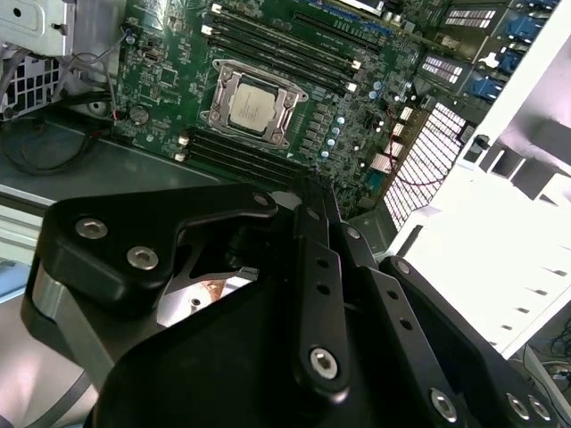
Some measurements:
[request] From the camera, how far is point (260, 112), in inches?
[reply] 14.7 inches
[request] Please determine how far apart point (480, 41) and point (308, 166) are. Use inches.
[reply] 8.1 inches
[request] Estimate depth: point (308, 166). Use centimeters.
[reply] 40.8 centimeters
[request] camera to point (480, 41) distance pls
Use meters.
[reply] 0.251 meters
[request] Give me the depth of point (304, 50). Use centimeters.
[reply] 34.5 centimeters
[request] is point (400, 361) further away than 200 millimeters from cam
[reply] no
